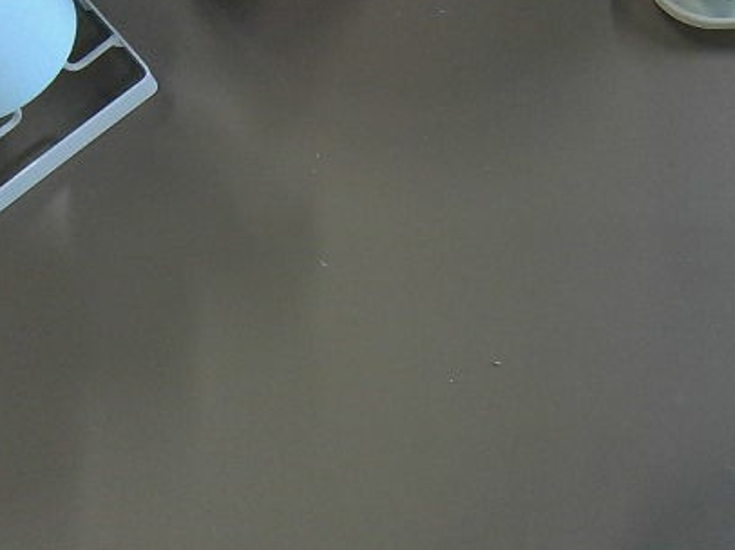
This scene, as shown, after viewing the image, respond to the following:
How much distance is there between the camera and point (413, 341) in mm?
376

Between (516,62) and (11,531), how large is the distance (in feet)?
1.014

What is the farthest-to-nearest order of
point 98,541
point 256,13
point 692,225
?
point 256,13 > point 692,225 > point 98,541

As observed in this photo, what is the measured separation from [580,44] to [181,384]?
246mm

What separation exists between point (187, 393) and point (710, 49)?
295 millimetres

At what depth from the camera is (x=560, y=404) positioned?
367 millimetres

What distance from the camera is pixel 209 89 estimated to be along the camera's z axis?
406 millimetres

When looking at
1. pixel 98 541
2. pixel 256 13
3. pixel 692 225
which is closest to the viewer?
pixel 98 541

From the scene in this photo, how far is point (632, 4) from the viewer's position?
0.409 meters

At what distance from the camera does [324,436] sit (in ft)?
1.205

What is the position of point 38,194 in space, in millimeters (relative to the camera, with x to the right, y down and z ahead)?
(-150, -37, 396)

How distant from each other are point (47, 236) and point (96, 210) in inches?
0.96

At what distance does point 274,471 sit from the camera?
365mm

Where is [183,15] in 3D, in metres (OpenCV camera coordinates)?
(-0.088, -0.125, 0.415)

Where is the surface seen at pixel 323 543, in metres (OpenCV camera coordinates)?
(-0.019, 0.115, 0.357)

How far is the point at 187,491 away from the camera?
36.4cm

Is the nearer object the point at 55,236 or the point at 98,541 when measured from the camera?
the point at 98,541

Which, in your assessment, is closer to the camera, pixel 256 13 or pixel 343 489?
pixel 343 489

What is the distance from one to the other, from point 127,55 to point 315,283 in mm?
141

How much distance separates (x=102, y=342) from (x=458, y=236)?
166mm

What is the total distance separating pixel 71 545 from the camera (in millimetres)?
360

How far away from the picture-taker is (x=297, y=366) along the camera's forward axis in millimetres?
375

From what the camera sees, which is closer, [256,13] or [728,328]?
[728,328]
